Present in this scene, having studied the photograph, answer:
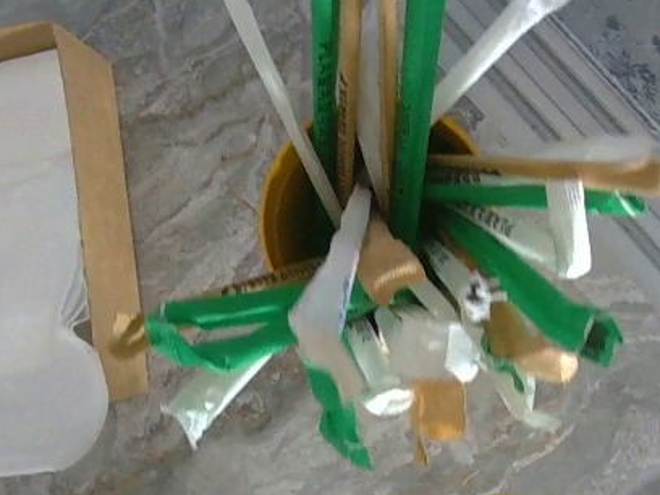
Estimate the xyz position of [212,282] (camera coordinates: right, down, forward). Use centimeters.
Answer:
(-7.0, 2.1, 37.7)

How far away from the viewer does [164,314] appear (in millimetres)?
171

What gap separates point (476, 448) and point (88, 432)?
20.4 cm

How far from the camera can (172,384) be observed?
0.38m

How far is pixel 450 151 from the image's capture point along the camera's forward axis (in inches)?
9.91

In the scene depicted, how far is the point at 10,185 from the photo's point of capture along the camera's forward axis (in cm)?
37.6

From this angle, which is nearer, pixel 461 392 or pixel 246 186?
pixel 461 392

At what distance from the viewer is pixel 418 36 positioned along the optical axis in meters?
0.19

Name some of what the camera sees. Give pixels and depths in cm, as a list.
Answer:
- yellow cup (287,214): 26.4 cm
- green wrapper (232,345): 18.0 cm

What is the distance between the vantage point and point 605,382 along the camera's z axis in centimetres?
33.4

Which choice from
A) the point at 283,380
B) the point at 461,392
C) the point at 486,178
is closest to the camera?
the point at 461,392

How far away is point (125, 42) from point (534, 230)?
12.00 inches

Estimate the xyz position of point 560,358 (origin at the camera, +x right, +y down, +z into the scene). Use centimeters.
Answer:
(5.2, 2.5, 14.0)

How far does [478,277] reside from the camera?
0.15 m

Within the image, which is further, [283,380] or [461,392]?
[283,380]

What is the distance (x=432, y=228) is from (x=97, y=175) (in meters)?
0.20

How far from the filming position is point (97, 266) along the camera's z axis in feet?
1.12

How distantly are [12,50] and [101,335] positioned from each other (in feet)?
0.58
